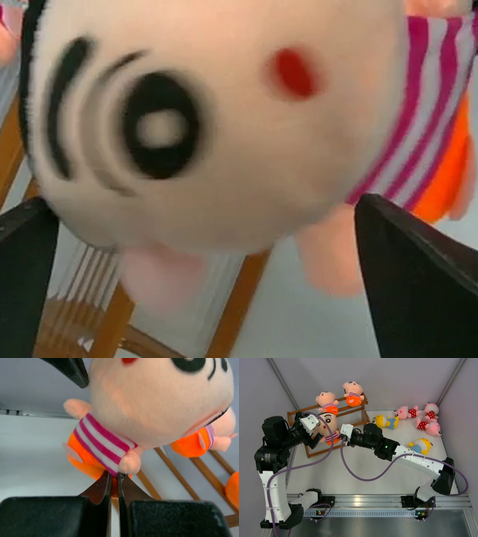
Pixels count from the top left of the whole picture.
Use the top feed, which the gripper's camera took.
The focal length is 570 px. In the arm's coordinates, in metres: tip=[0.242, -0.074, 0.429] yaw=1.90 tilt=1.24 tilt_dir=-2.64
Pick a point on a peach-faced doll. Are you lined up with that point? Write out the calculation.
Peach-faced doll: pixel (207, 34)
Spot straight below the gripper: (203, 211)
Offset right in the image ≈ 0.017 m
Offset up in the image ≈ 0.031 m
Image right, in the arm's axes = (cos(yaw), sin(yaw)) = (cos(1.90), sin(1.90)) = (-0.323, 0.946)
Image up, in the arm's axes = (-sin(yaw), cos(yaw)) = (-0.946, -0.323)
Move = offset right · image right + offset up · image up = 0.017 · (-0.323, 0.946) + 0.031 · (-0.946, -0.323) = (-0.035, 0.006) m
Target = tip + move = (0.242, -0.074) + (-0.035, 0.006) = (0.207, -0.068) m
Distance to move = √((-0.035)² + 0.006²) = 0.036 m
Lined up (within 0.02 m)? 0.036 ≥ 0.02, so no
